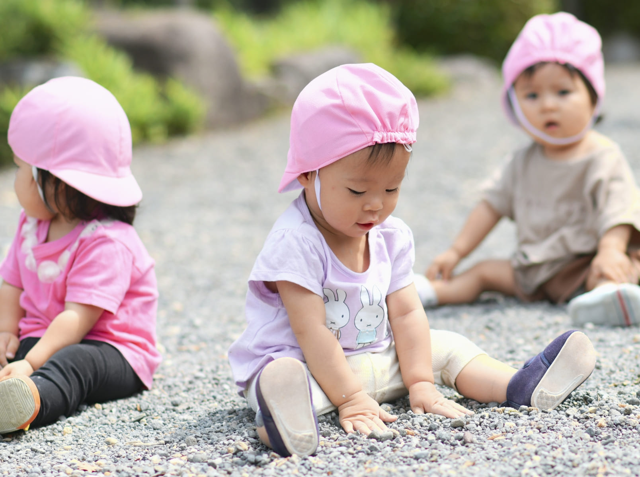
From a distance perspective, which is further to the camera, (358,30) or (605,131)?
(358,30)

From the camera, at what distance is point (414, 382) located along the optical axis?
239cm

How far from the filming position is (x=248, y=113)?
10.1 metres

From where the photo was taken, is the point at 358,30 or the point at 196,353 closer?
the point at 196,353

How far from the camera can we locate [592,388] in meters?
2.54

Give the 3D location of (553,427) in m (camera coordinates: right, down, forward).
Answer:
(0.68, 0.55, 2.12)

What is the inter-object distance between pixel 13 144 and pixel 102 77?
6223 millimetres

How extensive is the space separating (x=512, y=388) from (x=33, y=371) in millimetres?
1602

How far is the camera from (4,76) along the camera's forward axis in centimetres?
808

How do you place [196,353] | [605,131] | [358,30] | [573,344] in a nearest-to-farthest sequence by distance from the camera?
[573,344] < [196,353] < [605,131] < [358,30]

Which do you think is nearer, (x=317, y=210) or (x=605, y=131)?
(x=317, y=210)

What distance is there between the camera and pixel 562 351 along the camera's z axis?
2256mm

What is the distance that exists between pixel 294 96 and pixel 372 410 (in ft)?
29.3

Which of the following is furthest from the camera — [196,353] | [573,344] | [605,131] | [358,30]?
[358,30]

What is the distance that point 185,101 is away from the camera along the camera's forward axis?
8.87 meters

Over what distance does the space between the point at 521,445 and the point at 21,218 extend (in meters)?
2.07

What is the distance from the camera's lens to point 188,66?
9406 millimetres

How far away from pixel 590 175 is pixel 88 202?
2.43 m

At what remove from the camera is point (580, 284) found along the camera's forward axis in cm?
376

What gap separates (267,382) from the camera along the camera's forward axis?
1.99 meters

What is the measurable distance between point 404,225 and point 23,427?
1418 mm

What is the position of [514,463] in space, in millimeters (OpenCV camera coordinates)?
(499, 578, 1880)

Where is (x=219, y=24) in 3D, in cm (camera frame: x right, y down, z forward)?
(-152, -324, 1109)
